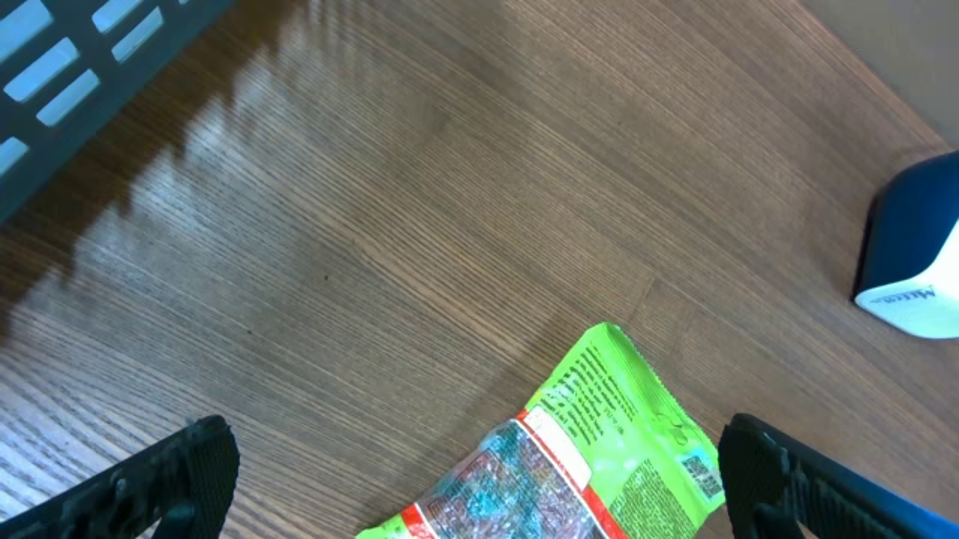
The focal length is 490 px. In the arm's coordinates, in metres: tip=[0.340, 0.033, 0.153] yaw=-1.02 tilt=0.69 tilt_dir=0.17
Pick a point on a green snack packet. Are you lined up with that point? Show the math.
Green snack packet: at (594, 466)
Spot straight below the gripper: (383, 389)
Offset right in the picture ≈ 0.110 m
Offset up in the picture ≈ -0.039 m
Picture right, in the arm's axes = (cos(yaw), sin(yaw)) = (cos(-1.02), sin(-1.02)) = (0.523, -0.852)
Picture up, in the arm's axes = (-sin(yaw), cos(yaw)) = (0.852, 0.523)
Move = offset right · picture right + offset up · picture up = 0.110 · (0.523, -0.852) + (-0.039) · (0.852, 0.523) = (0.024, -0.114) m
Goal = tip + move = (0.340, 0.033) + (0.024, -0.114) = (0.364, -0.081) m
Length of the move = √(0.024² + (-0.114)²) = 0.116 m
Lined up (within 0.02 m)? 0.116 ≥ 0.02, so no
